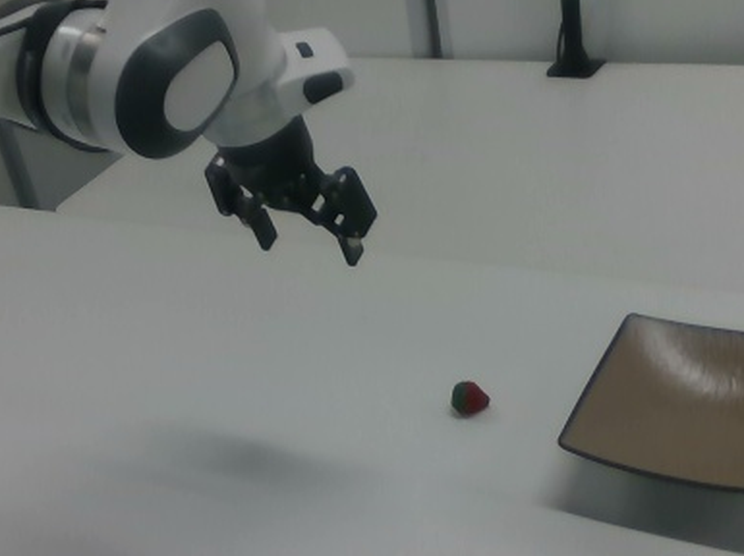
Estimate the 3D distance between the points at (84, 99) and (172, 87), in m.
0.06
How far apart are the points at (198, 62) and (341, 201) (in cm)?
20.9
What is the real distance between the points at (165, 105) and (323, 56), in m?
0.17
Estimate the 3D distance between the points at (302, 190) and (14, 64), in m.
0.26
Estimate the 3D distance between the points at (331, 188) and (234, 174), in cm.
8.0
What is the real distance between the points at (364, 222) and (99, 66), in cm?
29.0
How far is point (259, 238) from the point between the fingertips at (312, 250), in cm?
4.9
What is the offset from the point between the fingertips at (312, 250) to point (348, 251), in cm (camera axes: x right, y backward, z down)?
3.3, 4.2, 0.4
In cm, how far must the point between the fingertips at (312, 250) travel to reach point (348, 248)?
5.4
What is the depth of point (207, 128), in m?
0.91
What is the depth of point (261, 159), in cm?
93.1
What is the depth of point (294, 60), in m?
0.90
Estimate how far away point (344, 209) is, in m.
0.97
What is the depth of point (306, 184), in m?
0.97
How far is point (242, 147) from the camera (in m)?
0.93
